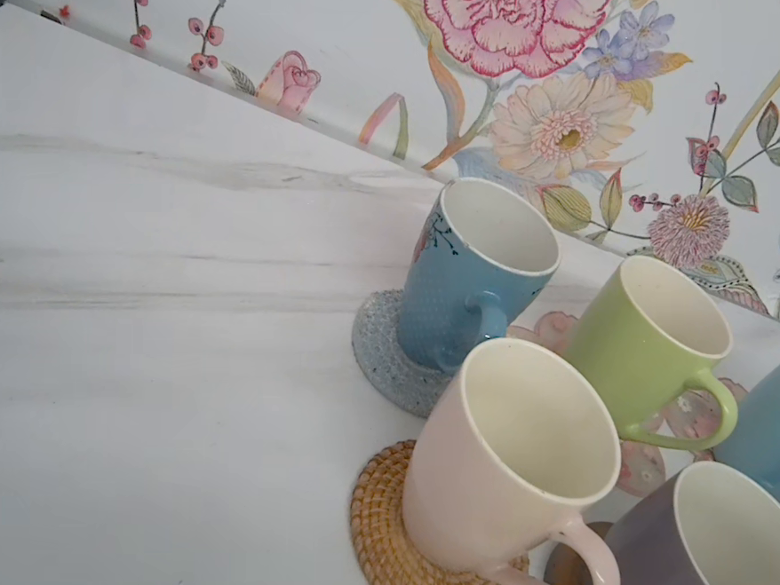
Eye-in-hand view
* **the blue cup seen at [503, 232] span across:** 7.2 centimeters
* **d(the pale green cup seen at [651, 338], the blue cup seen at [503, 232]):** 10.9 centimeters
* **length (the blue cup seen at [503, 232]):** 12.0 centimeters
